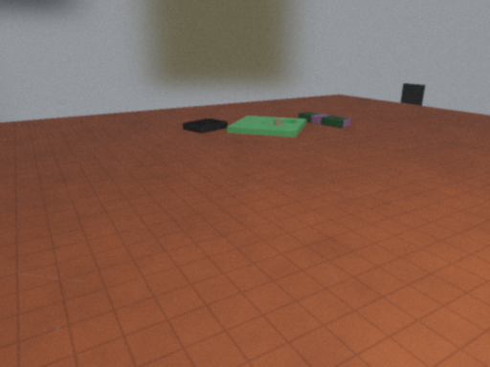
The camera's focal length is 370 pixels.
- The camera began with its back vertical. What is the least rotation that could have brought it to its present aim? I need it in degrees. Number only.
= 20
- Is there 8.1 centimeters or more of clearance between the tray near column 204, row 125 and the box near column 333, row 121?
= Yes.
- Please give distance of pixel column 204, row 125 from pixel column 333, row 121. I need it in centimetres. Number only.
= 27.0
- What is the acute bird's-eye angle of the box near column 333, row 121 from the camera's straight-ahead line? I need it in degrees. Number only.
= 39
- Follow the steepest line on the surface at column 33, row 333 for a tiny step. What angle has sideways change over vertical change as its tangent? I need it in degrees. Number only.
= 90
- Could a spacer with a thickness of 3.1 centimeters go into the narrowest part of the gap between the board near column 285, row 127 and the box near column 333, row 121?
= No.
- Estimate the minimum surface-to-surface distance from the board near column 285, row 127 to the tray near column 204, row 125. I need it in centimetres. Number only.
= 1.5
